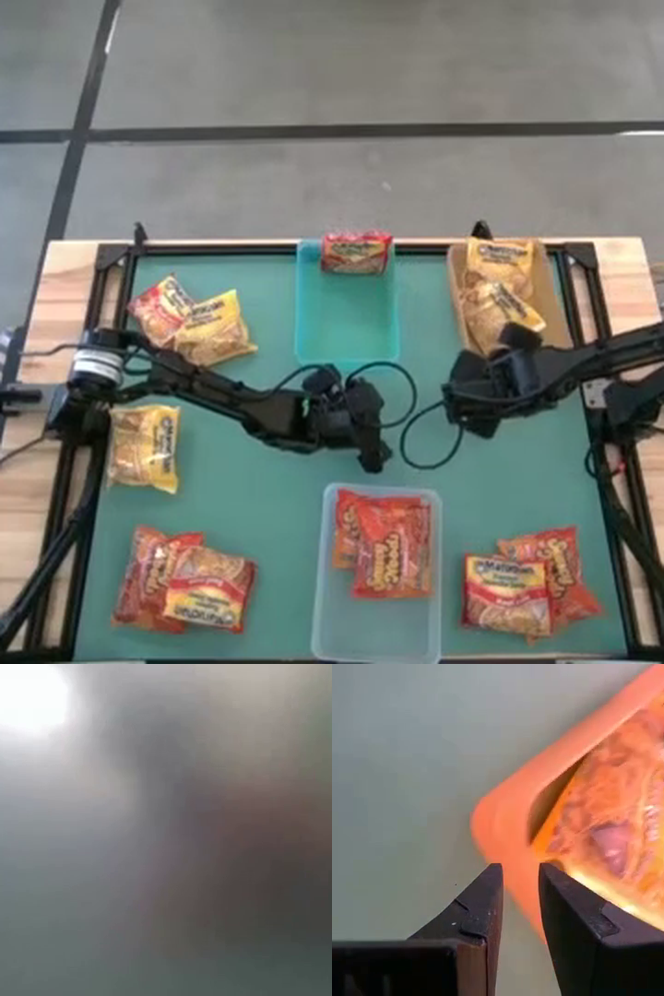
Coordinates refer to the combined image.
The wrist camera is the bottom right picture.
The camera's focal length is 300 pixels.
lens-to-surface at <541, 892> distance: 10 centimeters
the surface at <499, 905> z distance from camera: 8 centimeters
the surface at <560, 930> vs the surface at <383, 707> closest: the surface at <560, 930>
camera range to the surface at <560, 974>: 8 centimeters
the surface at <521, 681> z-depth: 19 centimeters
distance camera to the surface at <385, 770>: 15 centimeters
